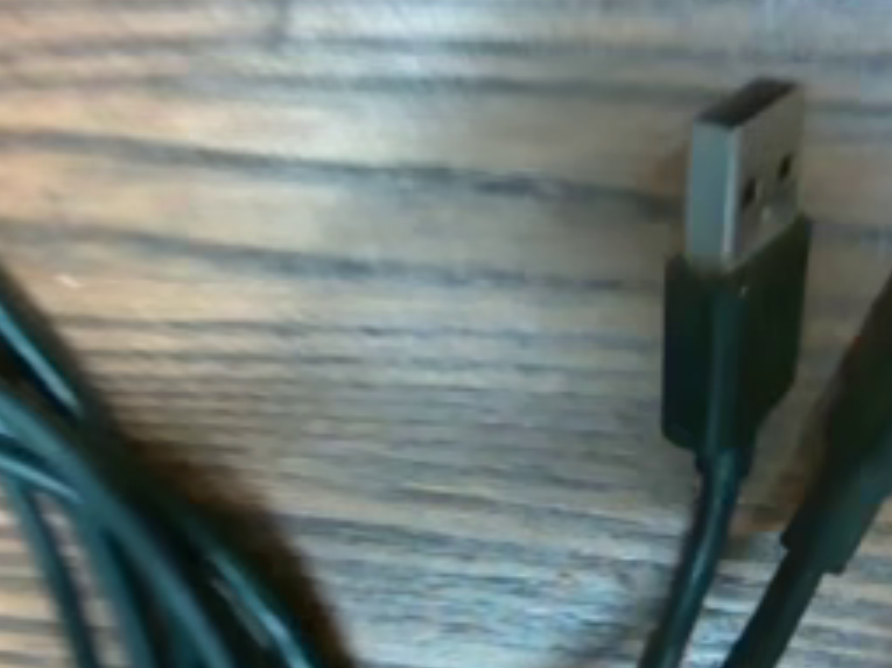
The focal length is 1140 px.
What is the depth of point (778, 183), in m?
0.10
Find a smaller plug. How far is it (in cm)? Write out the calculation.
Pixel: (736, 285)
Edge pixels: (716, 461), (758, 82)
Apparent size = √((758 − 716)² + (461 − 82)²) = 381 px
Physical size ≈ 3.4 cm
Distance from the camera = focal length × physical size ÷ apparent size = 1140 × 3.4 ÷ 381 = 10.2 cm
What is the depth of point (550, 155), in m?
0.11
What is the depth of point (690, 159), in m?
0.10
